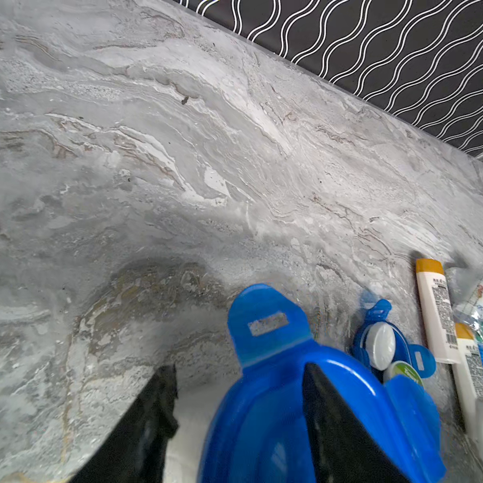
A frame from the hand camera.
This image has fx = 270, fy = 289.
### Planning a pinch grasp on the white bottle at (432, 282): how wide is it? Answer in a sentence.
The width of the white bottle at (432, 282) is 1.4 in.

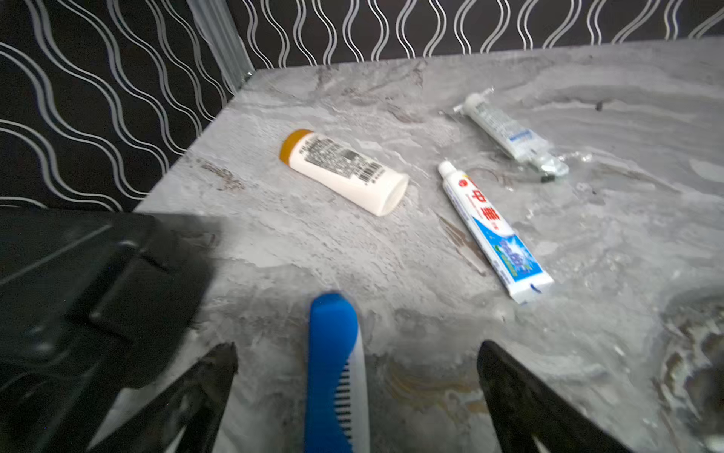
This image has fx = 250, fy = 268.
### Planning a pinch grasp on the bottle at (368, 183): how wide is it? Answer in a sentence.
The width of the bottle at (368, 183) is 1.4 in.

